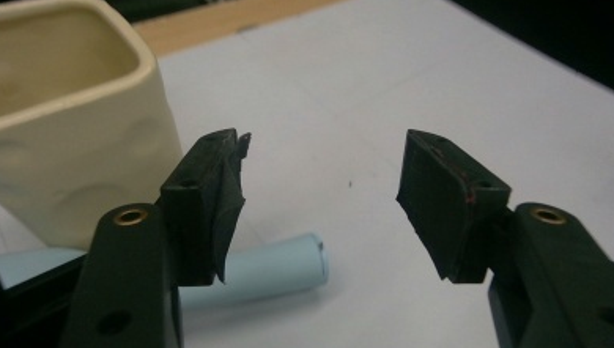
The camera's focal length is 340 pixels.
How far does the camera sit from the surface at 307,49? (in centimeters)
35.6 cm
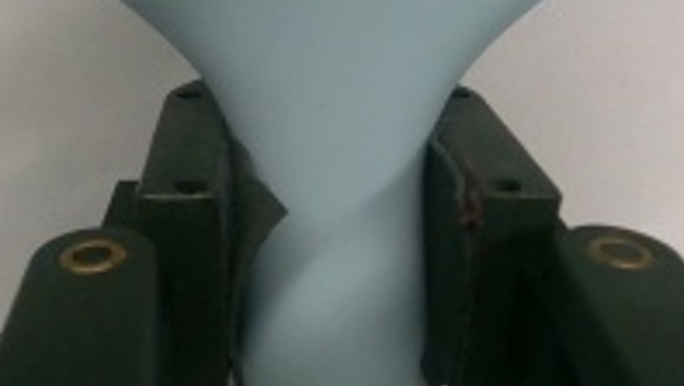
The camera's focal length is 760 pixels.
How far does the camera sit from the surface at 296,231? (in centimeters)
8.7 cm
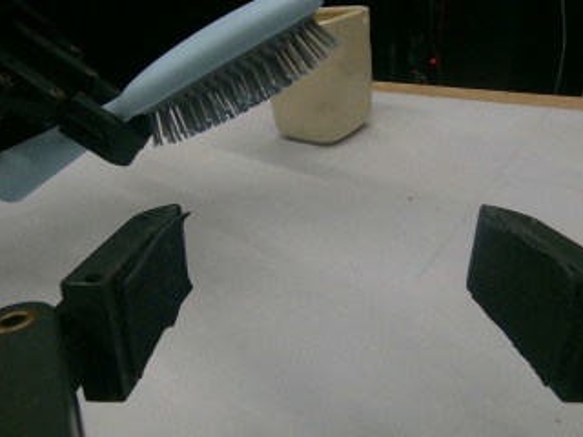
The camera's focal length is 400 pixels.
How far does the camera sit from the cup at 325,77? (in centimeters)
33.4 cm
